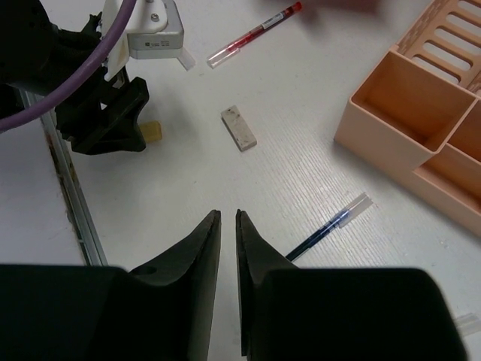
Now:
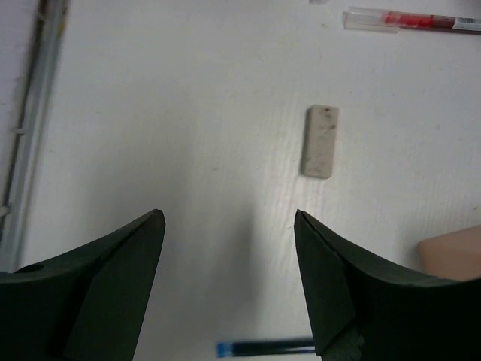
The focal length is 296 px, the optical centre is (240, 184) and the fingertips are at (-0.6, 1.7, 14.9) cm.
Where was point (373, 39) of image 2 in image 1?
[230, 62]
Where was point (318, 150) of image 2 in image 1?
[238, 131]
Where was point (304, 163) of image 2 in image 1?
[237, 144]
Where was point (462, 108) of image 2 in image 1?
[300, 59]
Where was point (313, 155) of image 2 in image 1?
[238, 135]
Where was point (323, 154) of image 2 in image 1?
[243, 131]
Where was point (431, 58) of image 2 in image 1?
[266, 48]
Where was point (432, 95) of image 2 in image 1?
[280, 64]
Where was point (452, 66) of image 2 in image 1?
[279, 44]
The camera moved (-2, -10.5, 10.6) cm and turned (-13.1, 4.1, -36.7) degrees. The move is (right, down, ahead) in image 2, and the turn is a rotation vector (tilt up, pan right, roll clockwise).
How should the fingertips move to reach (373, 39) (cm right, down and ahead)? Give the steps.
Match in image 1: (230, 62)
Lens distortion: small
Without the rotation = (230, 62) rotated by (13.1, -4.1, 36.7) degrees = (315, -7)
Disparity in x = 315 - 373 = -58 px
Pixels from centre = 315 - 240 = 75 px
Depth = (focal length * move right - pixels from centre * move ahead) / disparity = (296 * (-2) - 75 * 10.6) / (-58) = (-592 - 795) / (-58) = -1387 / (-58) = 23.9 cm
Right of the camera ~ 11.0 cm
Down from the camera ~ -11.9 cm
Offset = (right, down, depth) - fingertips = (11.0, -11.9, 23.9) - (-0.6, 1.7, 14.9) = (11.6, -13.6, 9.0) cm
Would the fingertips close on that exact spot? no
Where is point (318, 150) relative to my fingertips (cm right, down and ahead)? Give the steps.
Match in image 1: (238, 131)
Lens distortion: small
Without the rotation = (238, 131) rotated by (13.1, -4.1, 36.7) degrees = (274, 65)
Disparity in y = 65 - 150 = -85 px
Pixels from centre = 65 - 184 = -119 px
Depth = (focal length * move down - pixels from centre * move ahead) / disparity = (296 * (-10.5) - (-119) * 10.6) / (-85) = (-3108 - (-1261.4)) / (-85) = -1846.6 / (-85) = 21.7 cm
Right of the camera = (x - centre x) * depth / focal length = (318 - 240) * 21.7 / 296 = 5.7 cm
Down from the camera = (y - centre y) * depth / focal length = (150 - 184) * 21.7 / 296 = -2.5 cm
Offset = (right, down, depth) - fingertips = (5.7, -2.5, 21.7) - (-0.6, 1.7, 14.9) = (6.3, -4.2, 6.8) cm
Would the fingertips close on that exact spot? no
